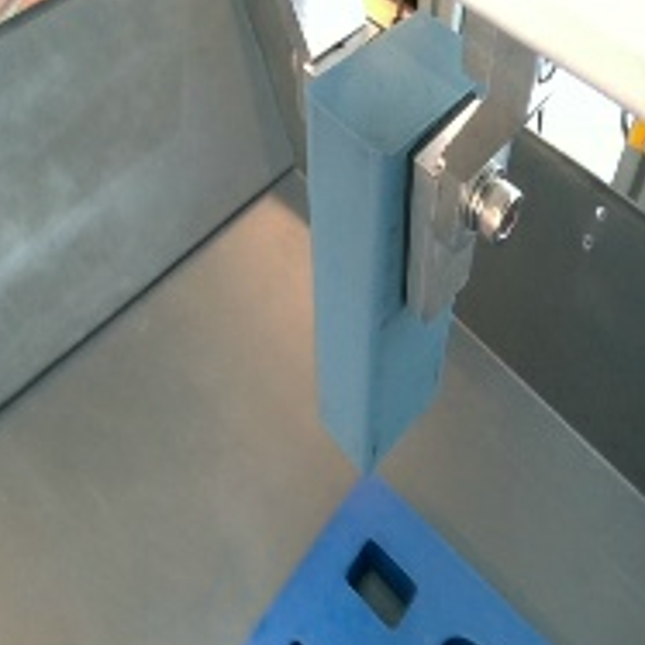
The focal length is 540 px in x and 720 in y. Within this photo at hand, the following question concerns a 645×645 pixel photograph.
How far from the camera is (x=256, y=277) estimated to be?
0.548 m

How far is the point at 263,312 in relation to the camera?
0.527 m

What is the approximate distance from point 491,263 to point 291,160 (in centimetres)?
26.3

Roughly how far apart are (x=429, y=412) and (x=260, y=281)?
0.646 feet

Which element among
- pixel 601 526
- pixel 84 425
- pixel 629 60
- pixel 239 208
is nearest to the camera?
pixel 629 60

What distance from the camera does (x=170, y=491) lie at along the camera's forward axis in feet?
1.465

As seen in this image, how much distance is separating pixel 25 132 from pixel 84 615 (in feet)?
0.968

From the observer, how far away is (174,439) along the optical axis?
46.9 cm

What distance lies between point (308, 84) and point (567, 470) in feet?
1.278

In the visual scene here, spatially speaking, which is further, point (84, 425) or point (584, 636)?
point (84, 425)

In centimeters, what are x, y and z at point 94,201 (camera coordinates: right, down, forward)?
(-20.6, -8.2, 50.6)

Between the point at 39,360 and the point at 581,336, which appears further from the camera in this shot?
the point at 39,360

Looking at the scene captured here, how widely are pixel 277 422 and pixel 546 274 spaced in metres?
0.241

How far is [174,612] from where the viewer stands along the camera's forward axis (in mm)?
400

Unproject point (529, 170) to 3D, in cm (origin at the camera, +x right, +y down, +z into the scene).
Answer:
(15.3, -8.4, 39.2)

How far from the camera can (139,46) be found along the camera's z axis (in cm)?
50.5

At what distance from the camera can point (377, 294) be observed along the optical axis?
0.135m

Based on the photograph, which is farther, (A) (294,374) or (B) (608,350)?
(A) (294,374)

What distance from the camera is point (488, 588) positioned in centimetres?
34.3

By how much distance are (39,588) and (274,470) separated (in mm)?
189

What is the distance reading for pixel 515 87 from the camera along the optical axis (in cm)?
9.4

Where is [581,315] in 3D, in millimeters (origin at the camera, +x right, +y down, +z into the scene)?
(199, -4, 400)

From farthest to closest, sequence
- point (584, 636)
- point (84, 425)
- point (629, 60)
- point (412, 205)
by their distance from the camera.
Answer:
1. point (84, 425)
2. point (584, 636)
3. point (412, 205)
4. point (629, 60)
